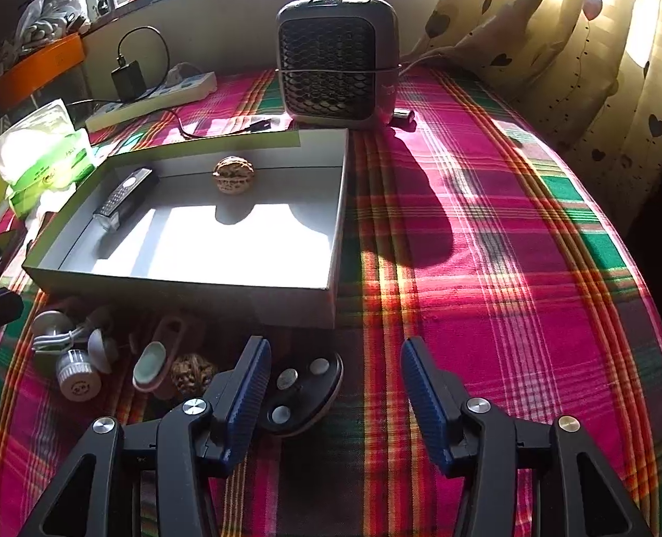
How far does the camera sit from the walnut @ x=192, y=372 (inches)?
~4.9 inches.
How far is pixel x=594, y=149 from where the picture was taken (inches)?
~19.2 inches.
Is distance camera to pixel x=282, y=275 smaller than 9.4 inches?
Yes.
